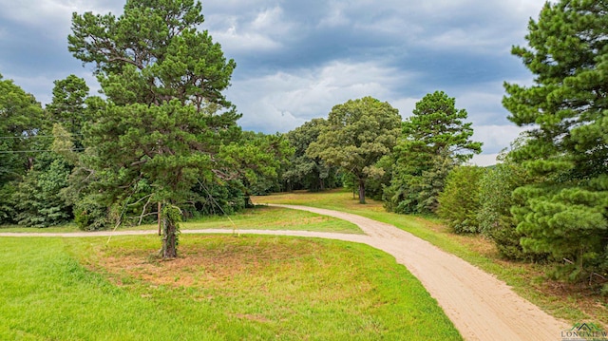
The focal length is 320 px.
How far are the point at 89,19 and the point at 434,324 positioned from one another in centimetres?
1446

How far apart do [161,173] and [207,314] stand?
6.16 metres

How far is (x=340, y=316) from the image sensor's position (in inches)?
256

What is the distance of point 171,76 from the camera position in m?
10.9

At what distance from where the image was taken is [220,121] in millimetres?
12398

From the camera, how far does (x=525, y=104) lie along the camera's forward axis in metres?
7.72

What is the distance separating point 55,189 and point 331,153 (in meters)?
23.1

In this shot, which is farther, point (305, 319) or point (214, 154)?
point (214, 154)

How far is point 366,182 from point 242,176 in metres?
24.8

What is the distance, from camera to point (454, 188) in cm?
1683

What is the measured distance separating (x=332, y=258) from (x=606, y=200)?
7616 millimetres

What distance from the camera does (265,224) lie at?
20391 mm

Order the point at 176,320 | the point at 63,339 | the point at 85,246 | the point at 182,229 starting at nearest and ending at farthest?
the point at 63,339, the point at 176,320, the point at 85,246, the point at 182,229

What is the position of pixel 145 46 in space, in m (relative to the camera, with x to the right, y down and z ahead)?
(-5.93, -4.66, 11.95)

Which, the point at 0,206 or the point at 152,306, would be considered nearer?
the point at 152,306

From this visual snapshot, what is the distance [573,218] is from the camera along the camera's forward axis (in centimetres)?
586

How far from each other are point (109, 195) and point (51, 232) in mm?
14578

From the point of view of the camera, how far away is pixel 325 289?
8328mm

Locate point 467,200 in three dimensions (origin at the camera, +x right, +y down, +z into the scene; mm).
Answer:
(8264, 1533, 16078)

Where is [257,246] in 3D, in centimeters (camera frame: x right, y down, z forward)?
(-201, 331, 1388)

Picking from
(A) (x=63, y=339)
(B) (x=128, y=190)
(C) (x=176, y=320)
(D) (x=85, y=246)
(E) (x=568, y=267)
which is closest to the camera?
(A) (x=63, y=339)

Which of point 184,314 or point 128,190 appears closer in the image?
point 184,314

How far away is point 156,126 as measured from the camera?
9.99 metres
